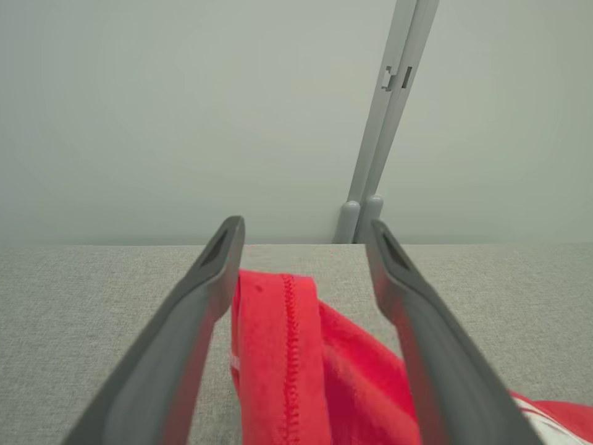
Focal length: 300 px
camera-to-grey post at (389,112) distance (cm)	52
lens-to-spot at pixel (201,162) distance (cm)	52
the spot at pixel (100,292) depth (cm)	24
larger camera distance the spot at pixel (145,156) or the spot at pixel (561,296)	spot at pixel (145,156)
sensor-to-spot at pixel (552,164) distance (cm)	66
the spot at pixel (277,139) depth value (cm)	51
